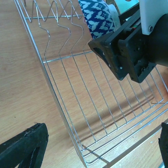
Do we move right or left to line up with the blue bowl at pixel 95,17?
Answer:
My answer: left.
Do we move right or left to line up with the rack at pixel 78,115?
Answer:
My answer: left.
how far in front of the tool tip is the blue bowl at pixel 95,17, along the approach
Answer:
Approx. 15.5 centimetres.
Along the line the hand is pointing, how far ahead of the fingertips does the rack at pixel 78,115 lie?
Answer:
Approx. 16.9 centimetres.
